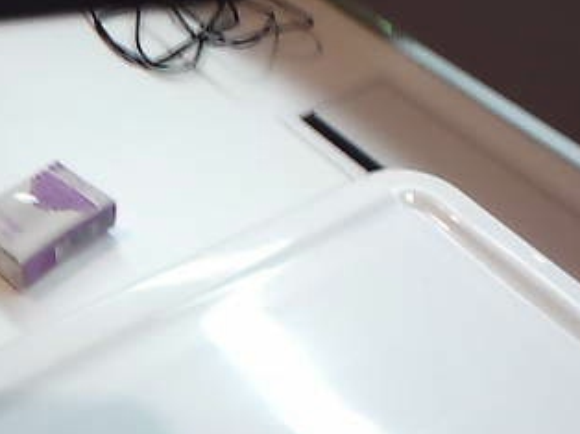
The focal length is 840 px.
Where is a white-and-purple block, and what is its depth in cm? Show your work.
Location: (41, 222)
Opposite edges: (14, 186), (65, 259)
Apparent size = √((65 - 14)² + (259 - 186)²) = 89 px
Physical size ≈ 5.3 cm
Depth = focal length · physical size / apparent size = 840 · 5.3 / 89 = 50.0 cm
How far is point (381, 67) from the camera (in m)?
0.69
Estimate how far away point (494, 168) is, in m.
0.61
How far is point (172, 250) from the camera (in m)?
0.53
